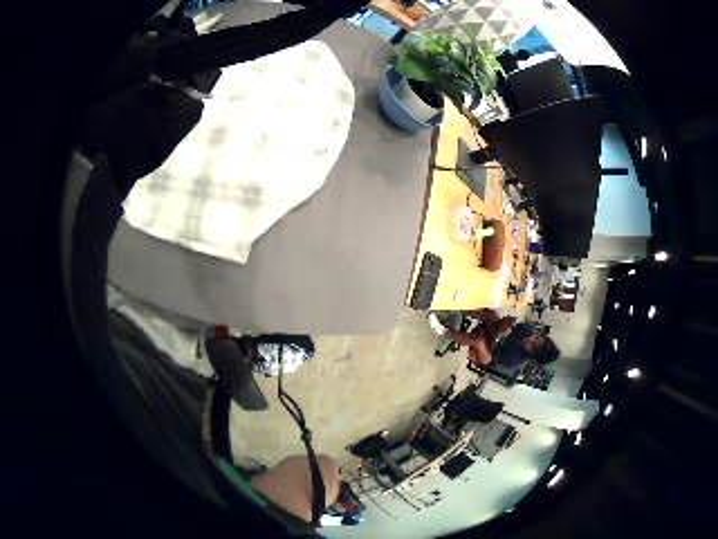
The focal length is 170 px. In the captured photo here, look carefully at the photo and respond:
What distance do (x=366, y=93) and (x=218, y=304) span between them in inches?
18.54

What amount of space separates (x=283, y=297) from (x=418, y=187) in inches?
12.84

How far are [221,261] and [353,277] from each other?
19.7 centimetres

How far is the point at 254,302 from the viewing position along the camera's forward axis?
0.208 m

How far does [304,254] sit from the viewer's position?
0.242m

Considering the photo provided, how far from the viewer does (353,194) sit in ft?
0.915

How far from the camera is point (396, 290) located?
0.317 metres

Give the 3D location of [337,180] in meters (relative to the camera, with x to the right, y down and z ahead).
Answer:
(-0.040, -0.104, 0.266)

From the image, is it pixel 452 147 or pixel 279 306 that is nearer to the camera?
pixel 279 306

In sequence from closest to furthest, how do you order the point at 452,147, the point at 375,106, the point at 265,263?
the point at 265,263
the point at 375,106
the point at 452,147

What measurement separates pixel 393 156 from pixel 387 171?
4.3 cm

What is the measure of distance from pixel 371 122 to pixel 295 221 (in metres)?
0.246

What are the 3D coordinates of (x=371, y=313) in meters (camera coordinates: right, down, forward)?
(0.016, 0.119, 0.293)

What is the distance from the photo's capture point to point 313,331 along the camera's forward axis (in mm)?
246

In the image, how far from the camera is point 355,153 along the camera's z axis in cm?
28.1

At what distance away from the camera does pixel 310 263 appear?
0.809 ft

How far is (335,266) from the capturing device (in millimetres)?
264

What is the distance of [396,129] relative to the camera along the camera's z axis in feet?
1.070

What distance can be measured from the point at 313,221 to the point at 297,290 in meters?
0.104

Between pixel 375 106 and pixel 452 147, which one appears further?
pixel 452 147

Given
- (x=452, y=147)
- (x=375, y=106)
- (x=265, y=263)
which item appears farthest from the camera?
(x=452, y=147)

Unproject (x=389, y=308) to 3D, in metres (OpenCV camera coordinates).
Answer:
(0.050, 0.118, 0.310)
